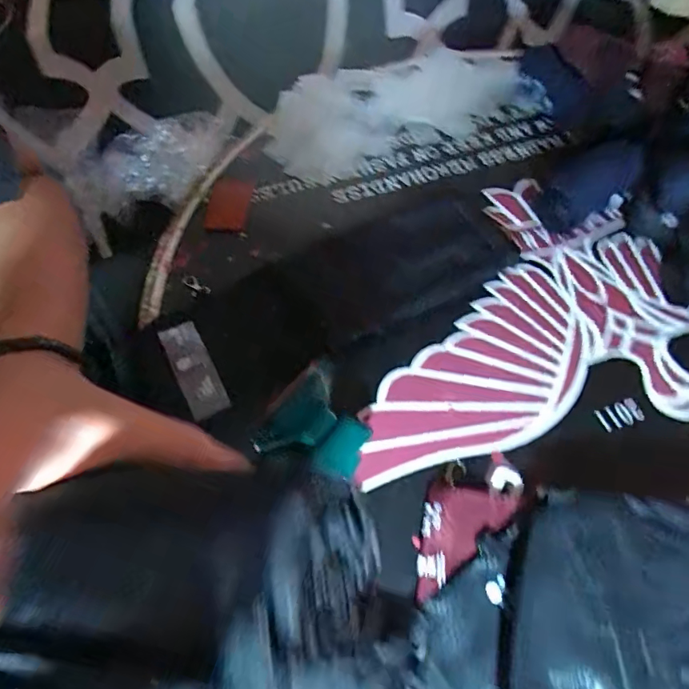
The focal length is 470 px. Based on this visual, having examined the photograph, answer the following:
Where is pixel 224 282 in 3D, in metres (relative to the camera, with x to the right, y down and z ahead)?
(-0.140, -0.073, 0.543)

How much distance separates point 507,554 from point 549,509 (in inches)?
1.97

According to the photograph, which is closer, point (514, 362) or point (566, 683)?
point (566, 683)

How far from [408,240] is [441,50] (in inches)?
15.89

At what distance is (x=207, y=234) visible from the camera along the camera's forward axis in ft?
1.92

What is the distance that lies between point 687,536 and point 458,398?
0.656 feet

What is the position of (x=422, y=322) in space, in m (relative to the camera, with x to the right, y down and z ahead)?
(0.084, -0.024, 0.504)

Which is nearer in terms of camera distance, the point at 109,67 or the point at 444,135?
the point at 444,135

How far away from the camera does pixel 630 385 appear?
458 mm

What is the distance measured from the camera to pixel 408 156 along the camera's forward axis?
651mm

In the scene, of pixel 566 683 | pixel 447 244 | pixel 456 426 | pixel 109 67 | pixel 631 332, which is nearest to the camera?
pixel 566 683

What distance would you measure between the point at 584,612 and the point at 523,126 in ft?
2.07

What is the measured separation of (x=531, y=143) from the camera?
64.7 cm

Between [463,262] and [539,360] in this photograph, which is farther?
[463,262]

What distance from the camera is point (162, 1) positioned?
102.6 centimetres

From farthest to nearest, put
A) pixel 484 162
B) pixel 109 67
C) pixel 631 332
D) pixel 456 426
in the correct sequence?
pixel 109 67 → pixel 484 162 → pixel 631 332 → pixel 456 426

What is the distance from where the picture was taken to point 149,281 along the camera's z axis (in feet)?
1.76

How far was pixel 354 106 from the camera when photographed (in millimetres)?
680

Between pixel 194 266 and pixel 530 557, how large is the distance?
1.488ft

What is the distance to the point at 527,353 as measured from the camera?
47.9 cm

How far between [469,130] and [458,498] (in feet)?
1.73

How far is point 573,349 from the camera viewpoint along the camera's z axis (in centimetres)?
48.3

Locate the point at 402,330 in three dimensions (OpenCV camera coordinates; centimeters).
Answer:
(6.1, -1.4, 49.1)
